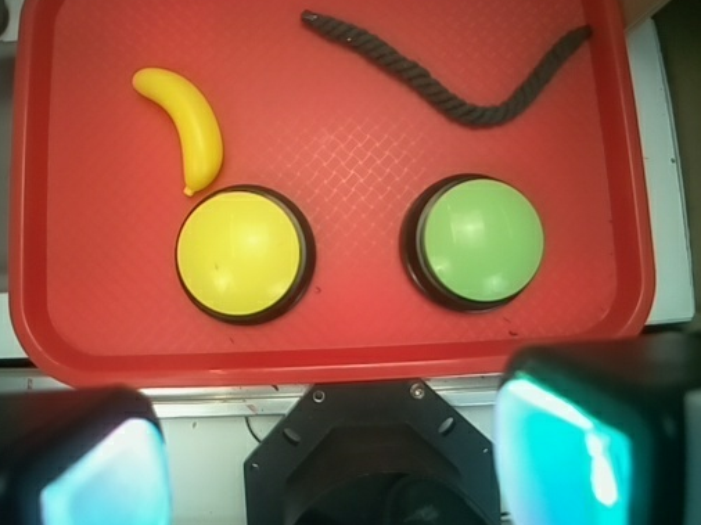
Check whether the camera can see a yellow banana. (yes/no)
Yes
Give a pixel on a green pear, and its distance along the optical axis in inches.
There isn't a green pear in this view.
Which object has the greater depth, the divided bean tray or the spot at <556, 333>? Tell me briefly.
There isn't a divided bean tray in this view.
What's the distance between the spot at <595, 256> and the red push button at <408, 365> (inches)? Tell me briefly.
I don't see any red push button in this image.
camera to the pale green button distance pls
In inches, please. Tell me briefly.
It's about 10.6 inches away.
